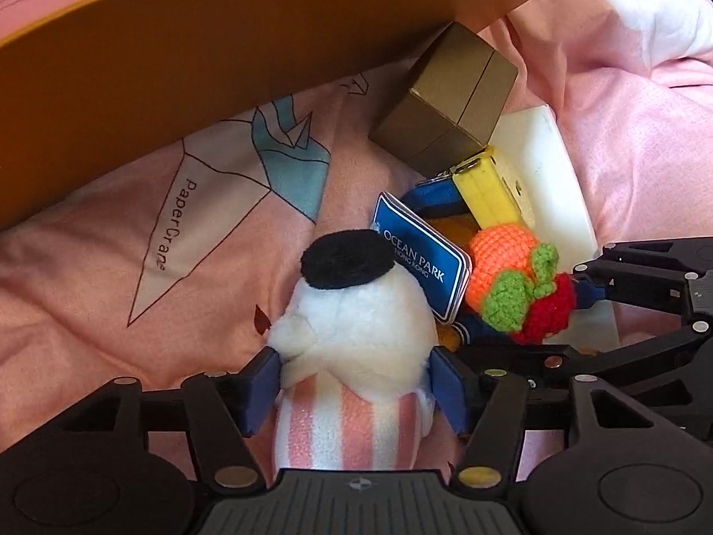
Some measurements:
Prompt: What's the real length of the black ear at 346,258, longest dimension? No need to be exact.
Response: Maybe 3 centimetres.

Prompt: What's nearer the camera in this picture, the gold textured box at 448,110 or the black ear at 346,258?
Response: The black ear is the nearer one.

